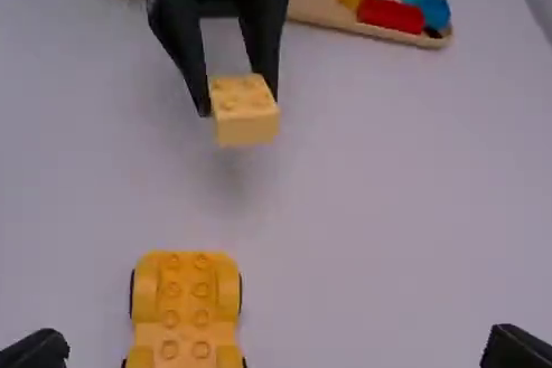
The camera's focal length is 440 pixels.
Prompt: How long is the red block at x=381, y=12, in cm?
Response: approximately 7.0 centimeters

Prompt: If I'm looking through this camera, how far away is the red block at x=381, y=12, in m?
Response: approximately 0.450 meters

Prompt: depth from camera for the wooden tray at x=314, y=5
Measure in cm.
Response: approximately 46.2 centimeters

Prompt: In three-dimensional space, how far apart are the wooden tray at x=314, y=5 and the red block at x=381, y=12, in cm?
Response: approximately 7.0 centimeters

